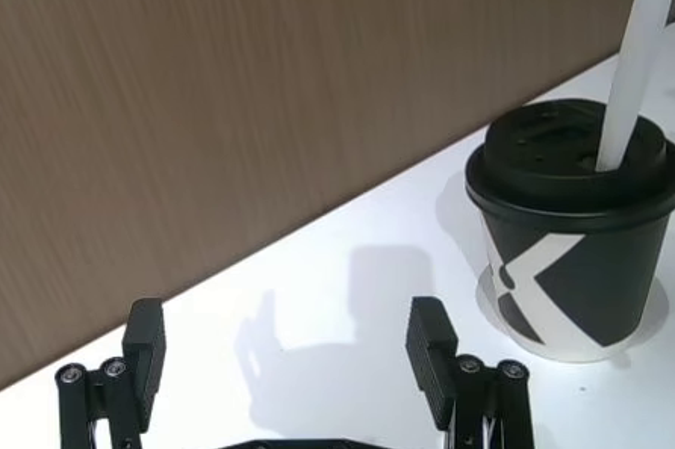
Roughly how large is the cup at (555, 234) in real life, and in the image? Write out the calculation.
Real size ≈ 12.0 cm
Edge pixels: (517, 340), (603, 106)
Size in pixels = √((603 − 517)² + (340 − 106)²) = 249 px
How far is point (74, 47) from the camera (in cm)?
32.5
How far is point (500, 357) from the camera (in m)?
0.302
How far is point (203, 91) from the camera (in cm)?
37.6
